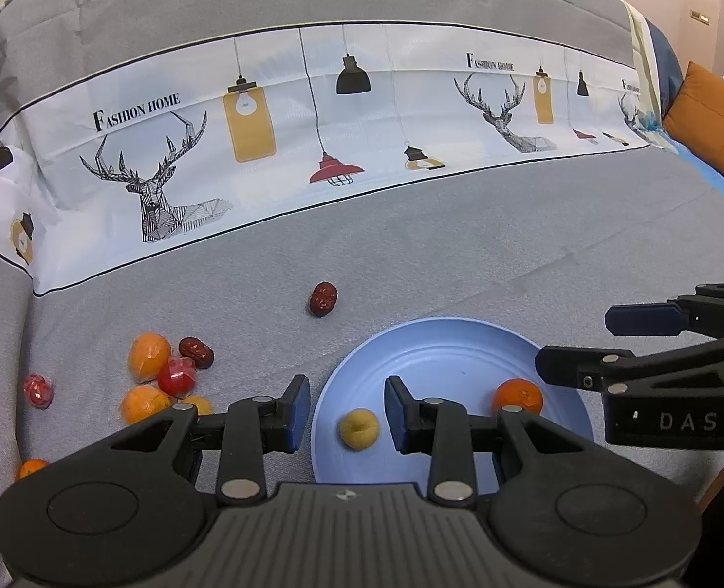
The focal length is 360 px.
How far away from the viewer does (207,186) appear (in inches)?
17.85

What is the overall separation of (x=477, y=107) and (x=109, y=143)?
2.062ft

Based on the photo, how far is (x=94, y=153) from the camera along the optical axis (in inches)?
14.83

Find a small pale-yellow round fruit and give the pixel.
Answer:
[359,429]

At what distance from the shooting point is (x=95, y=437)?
21.9cm

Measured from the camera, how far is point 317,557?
0.043 m

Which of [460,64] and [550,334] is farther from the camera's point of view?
[460,64]

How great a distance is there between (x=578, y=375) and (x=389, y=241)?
0.930 ft

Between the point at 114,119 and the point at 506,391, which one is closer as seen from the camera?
the point at 506,391

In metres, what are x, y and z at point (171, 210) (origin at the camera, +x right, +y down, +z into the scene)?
(-0.257, -0.115, 0.434)

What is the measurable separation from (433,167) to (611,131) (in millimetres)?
670

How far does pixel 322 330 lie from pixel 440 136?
0.439m

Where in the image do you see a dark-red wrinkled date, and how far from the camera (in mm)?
(197,352), 272 mm

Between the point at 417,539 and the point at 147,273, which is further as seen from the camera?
the point at 147,273

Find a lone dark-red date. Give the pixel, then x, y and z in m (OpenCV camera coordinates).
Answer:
(324,300), at (-0.034, 0.005, 0.322)

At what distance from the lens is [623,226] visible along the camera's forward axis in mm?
439

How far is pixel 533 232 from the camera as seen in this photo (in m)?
0.416

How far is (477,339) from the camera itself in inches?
11.37

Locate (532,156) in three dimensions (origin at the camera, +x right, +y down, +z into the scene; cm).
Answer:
(31.4, -25.1, 58.0)

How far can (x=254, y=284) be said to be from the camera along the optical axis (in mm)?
350
